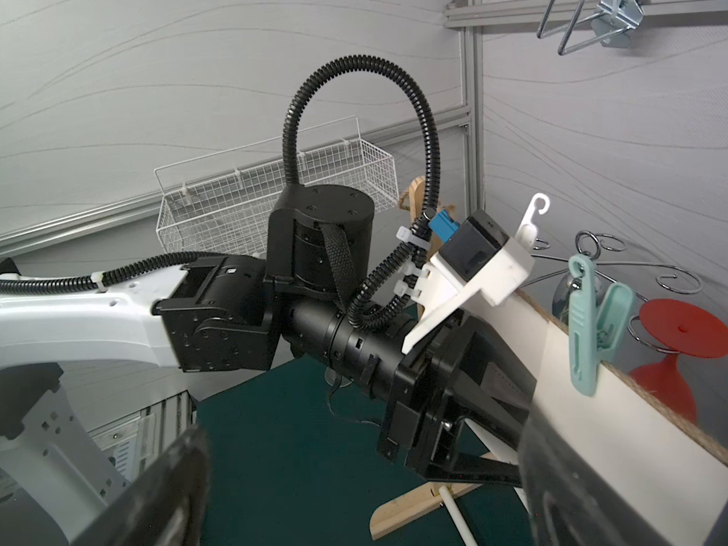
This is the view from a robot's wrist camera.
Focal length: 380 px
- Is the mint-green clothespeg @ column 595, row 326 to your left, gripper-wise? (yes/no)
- no
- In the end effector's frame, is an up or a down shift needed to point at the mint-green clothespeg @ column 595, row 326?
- down
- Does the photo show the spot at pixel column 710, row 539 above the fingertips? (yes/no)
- no
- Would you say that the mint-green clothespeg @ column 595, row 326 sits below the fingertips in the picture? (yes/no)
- no
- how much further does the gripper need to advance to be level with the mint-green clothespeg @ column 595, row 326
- 9.2cm
